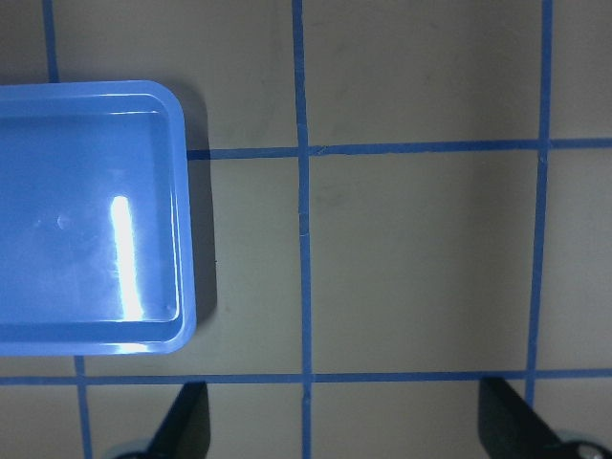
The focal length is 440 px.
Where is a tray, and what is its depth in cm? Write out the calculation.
Position in the image: (97, 263)
Endpoints: (97, 82), (97, 353)
Apparent span = 353 − 82 = 271 px
Actual span ≈ 26.4 cm
Depth = focal length × actual span ÷ apparent span = 440 × 26.4 ÷ 271 = 42.9 cm
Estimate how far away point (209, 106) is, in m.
0.441
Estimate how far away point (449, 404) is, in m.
0.482
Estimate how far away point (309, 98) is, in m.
0.438
